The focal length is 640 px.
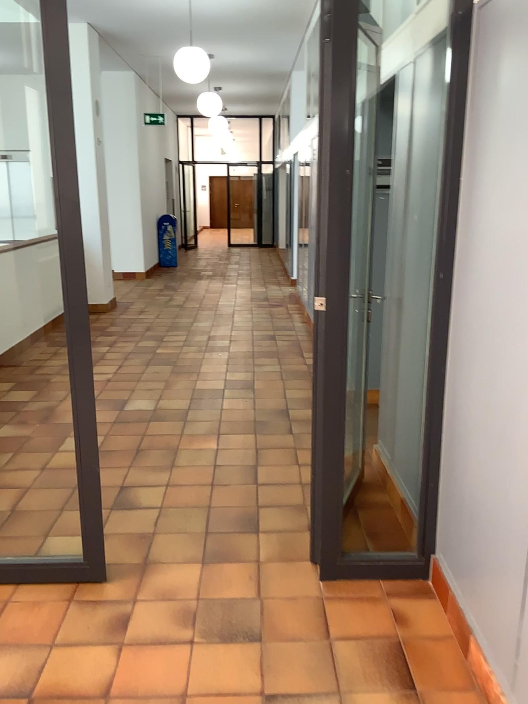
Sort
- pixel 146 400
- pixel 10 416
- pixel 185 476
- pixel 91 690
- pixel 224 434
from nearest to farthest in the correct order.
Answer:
1. pixel 91 690
2. pixel 185 476
3. pixel 224 434
4. pixel 10 416
5. pixel 146 400

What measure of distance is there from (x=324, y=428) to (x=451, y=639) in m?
0.89

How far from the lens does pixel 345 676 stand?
215 centimetres

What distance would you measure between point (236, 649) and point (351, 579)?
0.61m

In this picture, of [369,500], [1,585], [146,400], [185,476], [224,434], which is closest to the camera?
[1,585]

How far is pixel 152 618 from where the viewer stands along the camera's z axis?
2431 mm

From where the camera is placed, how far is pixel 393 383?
328 cm

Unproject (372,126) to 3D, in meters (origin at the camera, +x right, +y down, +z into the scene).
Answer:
(0.75, -1.55, 4.42)

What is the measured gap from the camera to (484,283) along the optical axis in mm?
2064

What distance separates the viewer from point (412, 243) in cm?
292

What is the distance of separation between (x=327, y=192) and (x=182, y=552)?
5.50 ft

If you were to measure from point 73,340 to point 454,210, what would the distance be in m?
1.55

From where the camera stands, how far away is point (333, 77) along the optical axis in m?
2.27

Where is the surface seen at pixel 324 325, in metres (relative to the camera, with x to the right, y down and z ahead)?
(0.24, -0.11, 2.57)

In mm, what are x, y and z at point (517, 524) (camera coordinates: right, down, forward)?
(708, 482, 1799)

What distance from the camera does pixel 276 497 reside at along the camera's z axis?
3.40m

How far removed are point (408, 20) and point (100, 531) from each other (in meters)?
2.61

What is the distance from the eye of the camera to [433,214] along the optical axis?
2.80 metres

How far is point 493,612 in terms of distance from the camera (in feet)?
6.48

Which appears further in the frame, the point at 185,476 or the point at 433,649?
the point at 185,476

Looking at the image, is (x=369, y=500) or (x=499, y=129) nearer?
(x=499, y=129)

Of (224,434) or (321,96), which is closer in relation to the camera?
(321,96)

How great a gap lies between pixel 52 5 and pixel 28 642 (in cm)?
230
